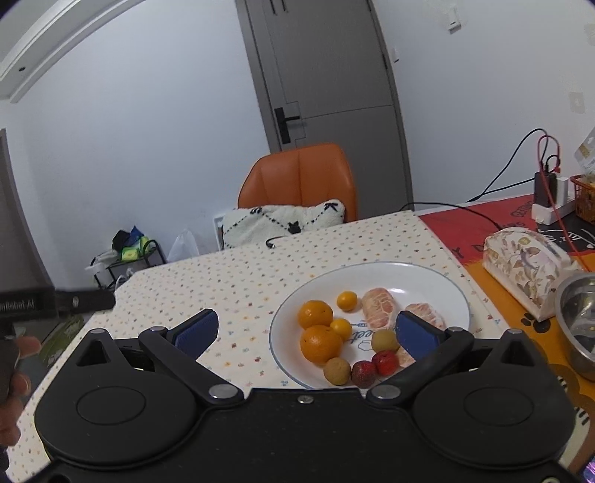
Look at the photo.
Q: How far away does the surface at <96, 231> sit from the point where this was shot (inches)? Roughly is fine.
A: About 73 in.
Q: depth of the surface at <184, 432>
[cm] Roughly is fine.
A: Estimated at 4 cm.
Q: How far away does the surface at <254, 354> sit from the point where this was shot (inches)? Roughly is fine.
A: Close to 12 in.
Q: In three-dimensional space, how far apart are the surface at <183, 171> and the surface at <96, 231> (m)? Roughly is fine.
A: It comes to 1.00 m.
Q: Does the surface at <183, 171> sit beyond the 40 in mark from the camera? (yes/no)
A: Yes.
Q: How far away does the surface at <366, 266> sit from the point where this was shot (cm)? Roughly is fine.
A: The depth is 36 cm.
